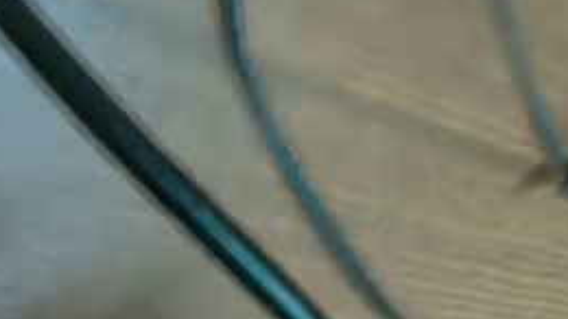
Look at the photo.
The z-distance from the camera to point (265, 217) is 21 cm.
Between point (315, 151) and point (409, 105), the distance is 4 cm.
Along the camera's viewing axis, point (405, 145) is 24 cm out.
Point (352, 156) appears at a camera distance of 23 cm.
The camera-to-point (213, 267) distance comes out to 21 cm.
